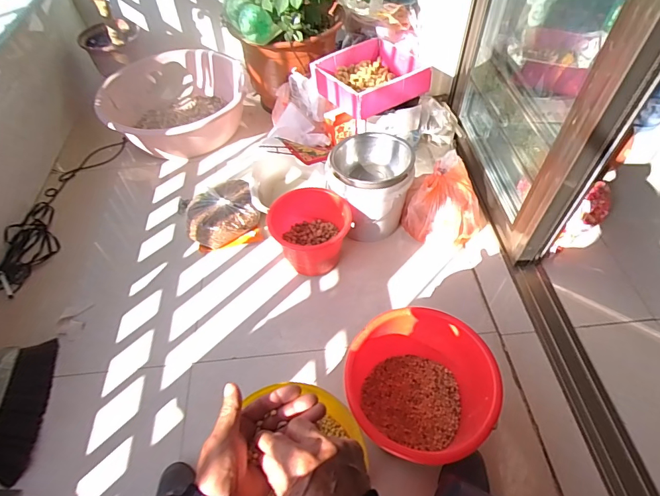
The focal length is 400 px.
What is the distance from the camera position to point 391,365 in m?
0.926

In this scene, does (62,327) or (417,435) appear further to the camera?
(62,327)

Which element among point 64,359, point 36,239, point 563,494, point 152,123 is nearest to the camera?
point 563,494

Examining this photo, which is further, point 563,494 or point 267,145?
point 267,145

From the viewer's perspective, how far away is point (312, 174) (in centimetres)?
139.5

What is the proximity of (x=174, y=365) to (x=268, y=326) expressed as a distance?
25.1 cm

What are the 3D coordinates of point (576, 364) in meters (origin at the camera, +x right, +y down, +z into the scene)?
(0.589, 0.278, 0.954)

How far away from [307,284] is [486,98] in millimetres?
847

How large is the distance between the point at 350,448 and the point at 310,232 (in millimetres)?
827

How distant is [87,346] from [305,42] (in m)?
1.123

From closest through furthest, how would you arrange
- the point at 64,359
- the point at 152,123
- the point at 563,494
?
the point at 563,494 → the point at 64,359 → the point at 152,123

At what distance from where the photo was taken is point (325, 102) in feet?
4.408

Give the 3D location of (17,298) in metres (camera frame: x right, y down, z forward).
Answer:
(-0.912, 0.148, 1.163)

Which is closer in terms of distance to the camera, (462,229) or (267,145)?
(462,229)

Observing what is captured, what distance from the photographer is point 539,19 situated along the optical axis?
1.203m

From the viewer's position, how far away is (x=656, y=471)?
0.829m

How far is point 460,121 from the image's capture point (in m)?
1.371

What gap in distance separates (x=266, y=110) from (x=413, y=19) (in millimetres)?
627

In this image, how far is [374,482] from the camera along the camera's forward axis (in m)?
0.846

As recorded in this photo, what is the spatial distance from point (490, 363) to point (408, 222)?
547mm

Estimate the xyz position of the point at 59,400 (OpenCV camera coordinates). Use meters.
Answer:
(-0.669, 0.377, 0.985)

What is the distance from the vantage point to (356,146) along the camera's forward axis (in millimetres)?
1151

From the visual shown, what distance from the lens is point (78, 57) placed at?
1.541 metres
